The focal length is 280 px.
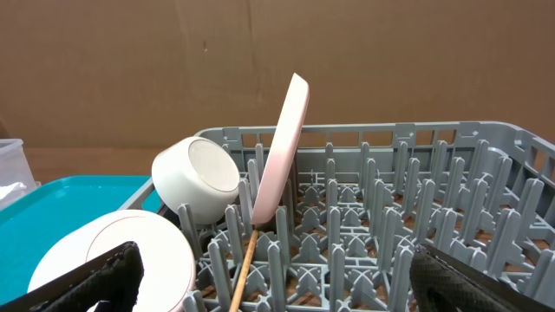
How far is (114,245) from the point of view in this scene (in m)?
0.23

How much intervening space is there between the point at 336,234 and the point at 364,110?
0.33 meters

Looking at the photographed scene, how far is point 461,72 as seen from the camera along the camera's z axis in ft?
1.67

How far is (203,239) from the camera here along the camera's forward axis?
1.194 feet

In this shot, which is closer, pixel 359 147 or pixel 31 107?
pixel 359 147

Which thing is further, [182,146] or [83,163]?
[83,163]

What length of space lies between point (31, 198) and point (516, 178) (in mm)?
781

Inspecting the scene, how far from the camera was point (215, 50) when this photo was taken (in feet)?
1.91

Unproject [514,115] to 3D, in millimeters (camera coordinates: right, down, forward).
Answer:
(446, -73, 518)

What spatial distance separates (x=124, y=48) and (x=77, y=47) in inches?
4.84

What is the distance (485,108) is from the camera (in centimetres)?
52.4

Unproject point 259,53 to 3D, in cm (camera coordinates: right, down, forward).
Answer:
(-3.1, -20.5, 56.7)

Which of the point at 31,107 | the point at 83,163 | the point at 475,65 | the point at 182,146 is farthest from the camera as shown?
the point at 31,107

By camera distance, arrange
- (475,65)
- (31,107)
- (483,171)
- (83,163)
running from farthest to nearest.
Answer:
(31,107)
(83,163)
(475,65)
(483,171)

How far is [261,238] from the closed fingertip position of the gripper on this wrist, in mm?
245

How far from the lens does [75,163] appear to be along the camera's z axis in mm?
668

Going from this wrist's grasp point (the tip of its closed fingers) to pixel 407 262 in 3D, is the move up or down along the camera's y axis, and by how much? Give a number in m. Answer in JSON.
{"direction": "down", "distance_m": 0.049}

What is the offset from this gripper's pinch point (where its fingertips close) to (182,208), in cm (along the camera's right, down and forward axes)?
(-9.7, 2.1, 19.9)

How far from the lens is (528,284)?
0.26 metres

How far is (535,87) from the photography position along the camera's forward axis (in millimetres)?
493

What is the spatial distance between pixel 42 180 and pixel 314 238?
59.7 cm

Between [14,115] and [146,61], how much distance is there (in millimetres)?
474

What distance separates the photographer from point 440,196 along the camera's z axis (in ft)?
1.35

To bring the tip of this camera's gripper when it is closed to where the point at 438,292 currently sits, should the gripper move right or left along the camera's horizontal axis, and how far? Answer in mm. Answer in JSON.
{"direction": "right", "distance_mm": 47}

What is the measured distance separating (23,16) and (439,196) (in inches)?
36.46

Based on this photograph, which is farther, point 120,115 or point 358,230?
point 120,115

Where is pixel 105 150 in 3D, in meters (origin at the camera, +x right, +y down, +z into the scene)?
(-0.446, -0.011, 0.734)
